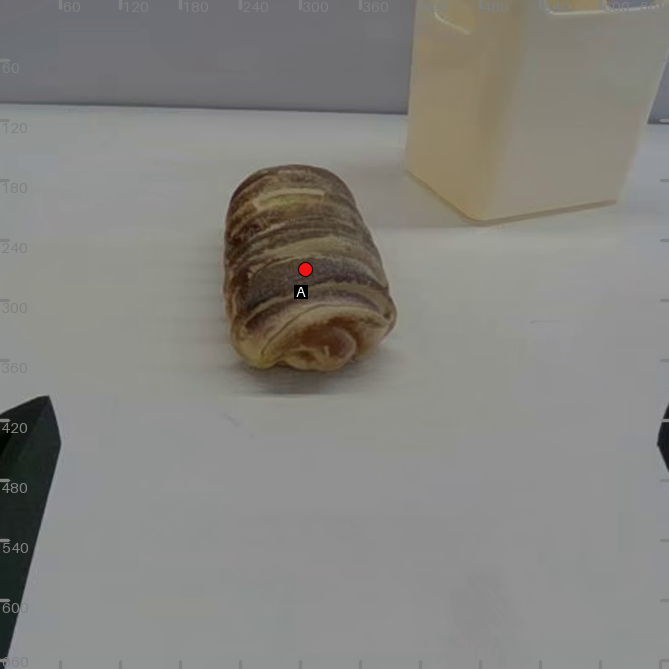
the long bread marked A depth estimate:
32.2 centimeters
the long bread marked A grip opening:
6.9 centimeters
